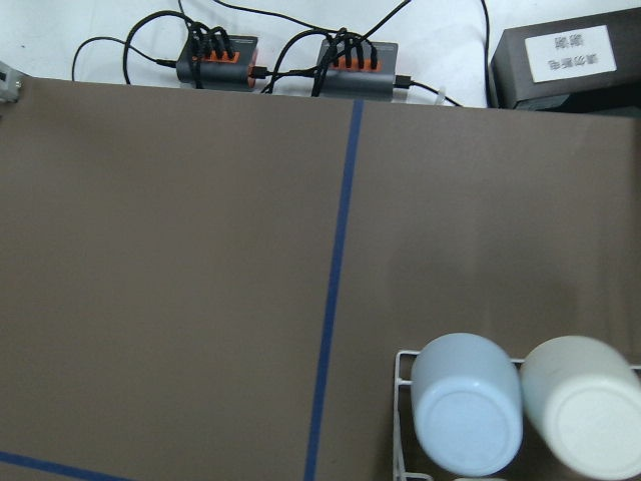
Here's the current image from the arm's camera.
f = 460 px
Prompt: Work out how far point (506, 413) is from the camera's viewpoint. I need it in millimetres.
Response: around 255 mm

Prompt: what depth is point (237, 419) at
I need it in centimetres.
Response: around 43.5 cm

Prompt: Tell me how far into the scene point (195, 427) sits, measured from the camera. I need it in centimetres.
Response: around 44.0 cm

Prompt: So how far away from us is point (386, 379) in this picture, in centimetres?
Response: around 42.1 cm

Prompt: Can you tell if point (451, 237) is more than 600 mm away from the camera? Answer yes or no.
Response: no

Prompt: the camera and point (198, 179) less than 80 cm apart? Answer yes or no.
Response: yes

